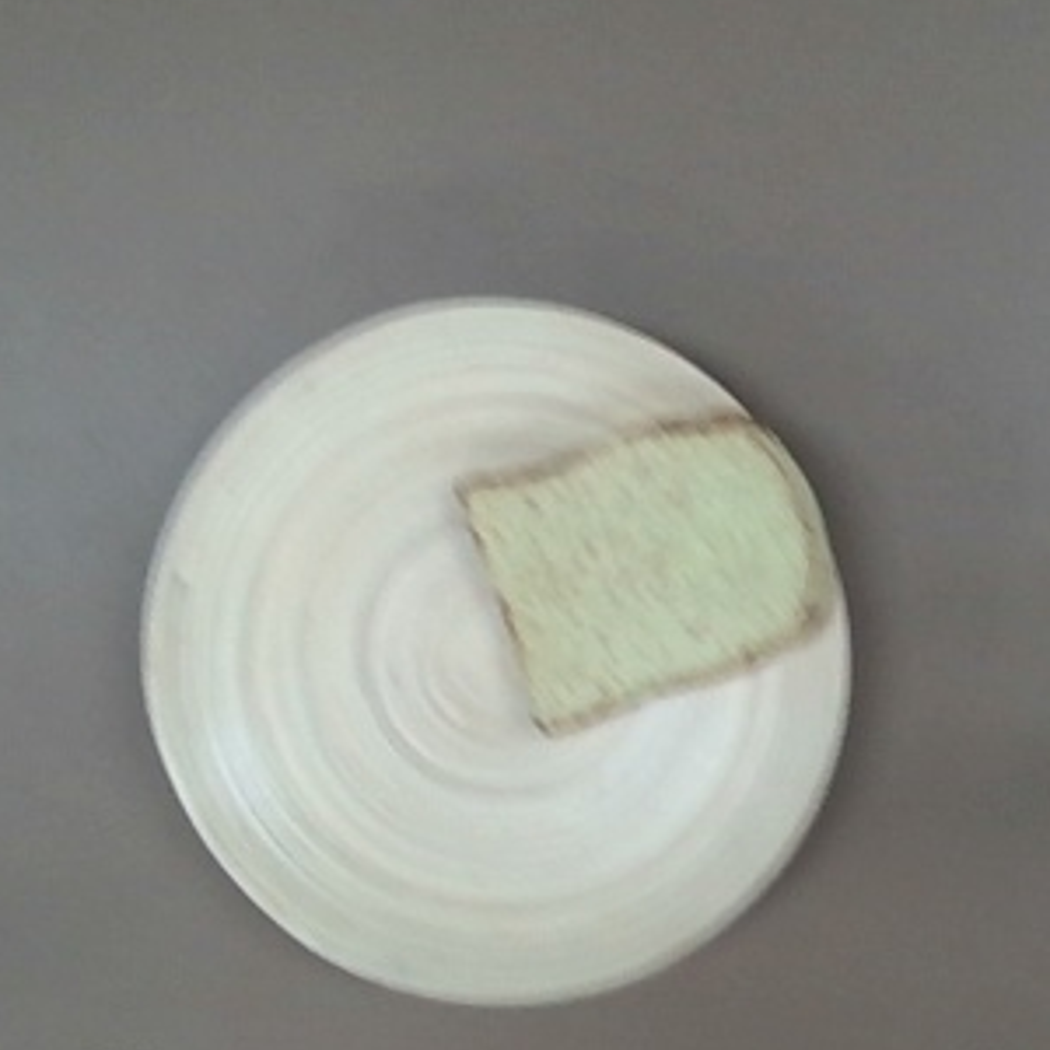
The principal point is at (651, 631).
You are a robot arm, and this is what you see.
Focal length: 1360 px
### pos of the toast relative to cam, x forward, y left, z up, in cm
57.4, 0.1, 2.3

